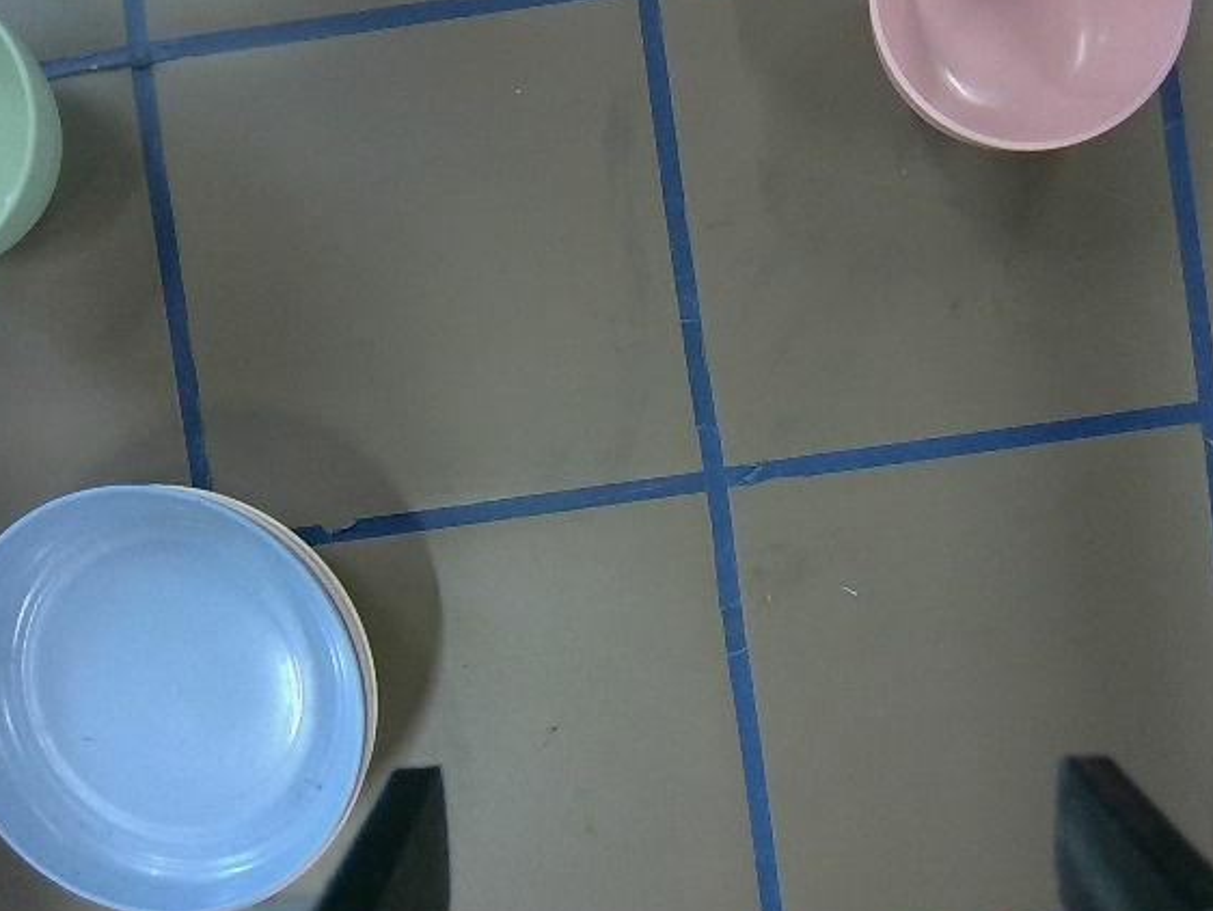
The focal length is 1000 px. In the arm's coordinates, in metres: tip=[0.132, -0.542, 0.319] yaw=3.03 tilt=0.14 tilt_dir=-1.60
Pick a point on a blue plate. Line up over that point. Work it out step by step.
Blue plate: pixel (171, 681)
Going straight down, the gripper lands at: (708, 560)
Offset right in the image ~ -0.259 m
Offset up in the image ~ -0.052 m
Image right, in the arm's axes = (cos(yaw), sin(yaw)) = (cos(3.03), sin(3.03)) = (-0.994, 0.111)
Image up, in the arm's axes = (-sin(yaw), cos(yaw)) = (-0.111, -0.994)
Move = offset right * image right + offset up * image up = -0.259 * (-0.994, 0.111) + (-0.052) * (-0.111, -0.994) = (0.263, 0.023) m
Target = tip + move = (0.132, -0.542) + (0.263, 0.023) = (0.395, -0.519) m
Length of the move = sqrt(0.263**2 + 0.023**2) = 0.264 m
Already lined up (within 0.02 m)? 0.264 >= 0.02, so no
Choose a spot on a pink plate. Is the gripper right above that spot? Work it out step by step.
Pink plate: pixel (1028, 22)
Going straight down, the gripper lands at: (708, 560)
Offset right in the image ~ 0.153 m
Offset up in the image ~ 0.248 m
Image right, in the arm's axes = (cos(yaw), sin(yaw)) = (cos(3.03), sin(3.03)) = (-0.994, 0.111)
Image up, in the arm's axes = (-sin(yaw), cos(yaw)) = (-0.111, -0.994)
Move = offset right * image right + offset up * image up = 0.153 * (-0.994, 0.111) + 0.248 * (-0.111, -0.994) = (-0.180, -0.230) m
Target = tip + move = (0.132, -0.542) + (-0.180, -0.230) = (-0.048, -0.772) m
Length of the move = sqrt((-0.180)**2 + (-0.230)**2) = 0.292 m
Lined up (within 0.02 m)? 0.292 >= 0.02, so no
